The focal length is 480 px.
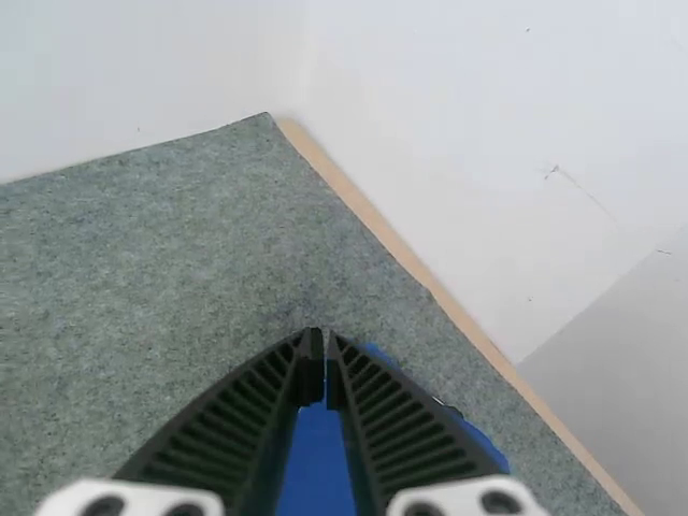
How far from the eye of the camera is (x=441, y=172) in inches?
18.59

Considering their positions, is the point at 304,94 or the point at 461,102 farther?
the point at 304,94

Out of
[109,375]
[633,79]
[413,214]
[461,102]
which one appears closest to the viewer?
[633,79]

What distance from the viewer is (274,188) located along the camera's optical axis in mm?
526

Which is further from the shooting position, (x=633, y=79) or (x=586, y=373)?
(x=586, y=373)

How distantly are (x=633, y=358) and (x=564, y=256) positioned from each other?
0.333ft

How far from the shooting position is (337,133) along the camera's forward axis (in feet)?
1.861

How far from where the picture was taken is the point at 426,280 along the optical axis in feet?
1.692

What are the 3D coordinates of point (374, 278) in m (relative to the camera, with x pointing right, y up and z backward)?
(0.020, -0.021, -0.491)

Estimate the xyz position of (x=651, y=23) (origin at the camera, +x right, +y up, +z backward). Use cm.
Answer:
(18.5, 14.7, -30.1)

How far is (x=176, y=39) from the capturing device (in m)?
0.449

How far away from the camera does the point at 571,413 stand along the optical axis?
46.8cm

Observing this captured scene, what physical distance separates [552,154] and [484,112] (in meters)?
0.069

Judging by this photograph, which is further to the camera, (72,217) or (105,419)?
(72,217)

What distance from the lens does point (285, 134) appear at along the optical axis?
583 mm

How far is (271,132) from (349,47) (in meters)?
0.139

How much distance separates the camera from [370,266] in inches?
19.66

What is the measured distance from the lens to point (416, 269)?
1.709 feet

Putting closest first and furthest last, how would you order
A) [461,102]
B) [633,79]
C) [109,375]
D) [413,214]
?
1. [633,79]
2. [109,375]
3. [461,102]
4. [413,214]

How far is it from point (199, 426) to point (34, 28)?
406 mm

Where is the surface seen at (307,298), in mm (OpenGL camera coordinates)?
(-44, -38, -457)

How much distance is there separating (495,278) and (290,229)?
21.0 centimetres

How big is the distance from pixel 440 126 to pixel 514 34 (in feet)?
0.341
